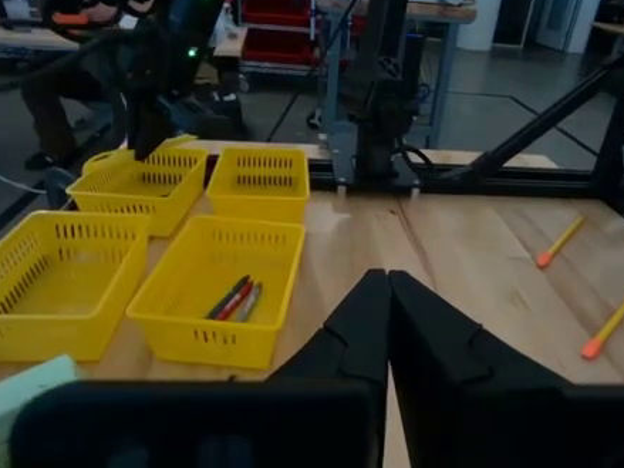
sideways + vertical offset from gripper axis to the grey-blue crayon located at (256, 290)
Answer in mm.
103 to the left / 162 down

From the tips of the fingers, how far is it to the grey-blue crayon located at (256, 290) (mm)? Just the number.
350

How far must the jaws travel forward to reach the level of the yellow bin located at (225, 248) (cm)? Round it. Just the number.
33

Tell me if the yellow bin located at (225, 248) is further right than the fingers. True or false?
False

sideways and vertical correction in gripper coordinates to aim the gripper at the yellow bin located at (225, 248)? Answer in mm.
141 to the left / 135 down

